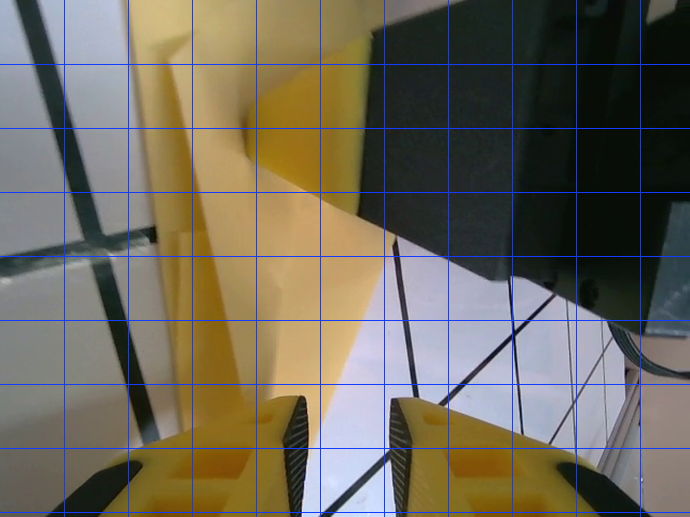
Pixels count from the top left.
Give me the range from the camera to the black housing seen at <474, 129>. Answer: 8.1cm
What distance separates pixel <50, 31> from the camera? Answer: 8.1cm
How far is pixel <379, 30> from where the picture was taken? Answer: 8.1cm
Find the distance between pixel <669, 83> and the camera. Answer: 7.8cm
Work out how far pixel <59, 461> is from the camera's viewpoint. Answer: 8.4cm
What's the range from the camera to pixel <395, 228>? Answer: 8.7cm
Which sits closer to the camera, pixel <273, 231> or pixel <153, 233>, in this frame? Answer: pixel <153, 233>
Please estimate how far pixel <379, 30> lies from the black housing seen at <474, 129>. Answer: 2.6cm
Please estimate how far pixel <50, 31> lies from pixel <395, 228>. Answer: 7.7cm
